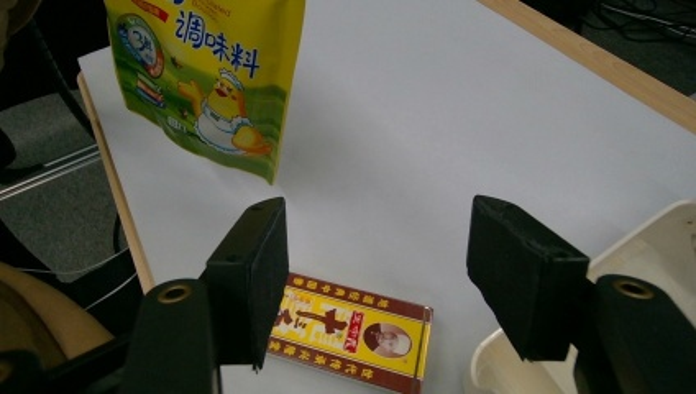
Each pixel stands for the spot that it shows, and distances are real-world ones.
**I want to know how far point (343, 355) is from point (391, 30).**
Best guess: 40.1 cm.

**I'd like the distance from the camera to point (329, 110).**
39.2 cm or so.

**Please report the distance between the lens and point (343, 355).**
Approximately 23.8 cm.

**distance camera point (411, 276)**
It's 28.9 cm away.

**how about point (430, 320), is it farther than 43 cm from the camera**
No

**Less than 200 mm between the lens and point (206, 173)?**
No

